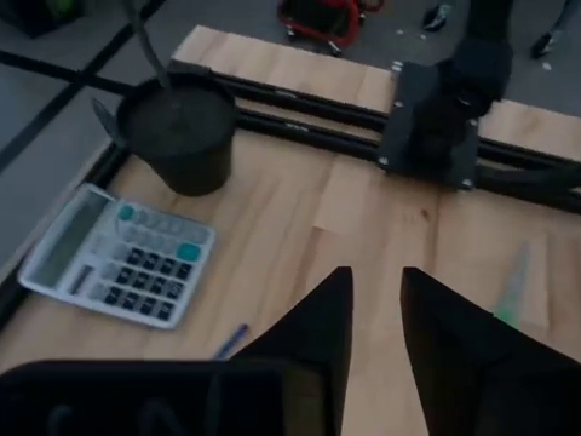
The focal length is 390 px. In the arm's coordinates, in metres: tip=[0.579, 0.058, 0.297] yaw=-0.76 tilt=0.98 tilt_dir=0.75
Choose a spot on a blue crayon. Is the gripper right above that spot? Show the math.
Blue crayon: at (230, 342)
Where the gripper would land: below the image
Error right in the image ≈ -0.100 m
Error up in the image ≈ 0.079 m
Image right, in the arm's axes = (cos(yaw), sin(yaw)) = (cos(-0.76), sin(-0.76)) = (0.725, -0.689)
Image up, in the arm's axes = (-sin(yaw), cos(yaw)) = (0.689, 0.725)
Move = error right * image right + error up * image up = -0.100 * (0.725, -0.689) + 0.079 * (0.689, 0.725) = (-0.018, 0.126) m
Target = tip + move = (0.579, 0.058) + (-0.018, 0.126) = (0.561, 0.184) m
Length of the move = sqrt((-0.018)^2 + 0.126^2) = 0.127 m
Lined up (within 0.02 m)? 0.127 >= 0.02, so no
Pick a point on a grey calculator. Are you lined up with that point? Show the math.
Grey calculator: at (118, 257)
Where the gripper would land: below the image
Error right in the image ≈ -0.220 m
Error up in the image ≈ 0.151 m
Image right, in the arm's axes = (cos(yaw), sin(yaw)) = (cos(-0.76), sin(-0.76)) = (0.725, -0.689)
Image up, in the arm's axes = (-sin(yaw), cos(yaw)) = (0.689, 0.725)
Move = error right * image right + error up * image up = -0.220 * (0.725, -0.689) + 0.151 * (0.689, 0.725) = (-0.055, 0.261) m
Target = tip + move = (0.579, 0.058) + (-0.055, 0.261) = (0.524, 0.319) m
Length of the move = sqrt((-0.055)^2 + 0.261^2) = 0.267 m
Lined up (within 0.02 m)? 0.267 >= 0.02, so no
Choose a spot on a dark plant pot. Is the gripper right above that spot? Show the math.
Dark plant pot: at (180, 133)
Where the gripper would land: below the image
Error right in the image ≈ -0.165 m
Error up in the image ≈ 0.257 m
Image right, in the arm's axes = (cos(yaw), sin(yaw)) = (cos(-0.76), sin(-0.76)) = (0.725, -0.689)
Image up, in the arm's axes = (-sin(yaw), cos(yaw)) = (0.689, 0.725)
Move = error right * image right + error up * image up = -0.165 * (0.725, -0.689) + 0.257 * (0.689, 0.725) = (0.057, 0.300) m
Target = tip + move = (0.579, 0.058) + (0.057, 0.300) = (0.636, 0.358) m
Length of the move = sqrt(0.057^2 + 0.300^2) = 0.305 m
Lined up (within 0.02 m)? 0.305 >= 0.02, so no
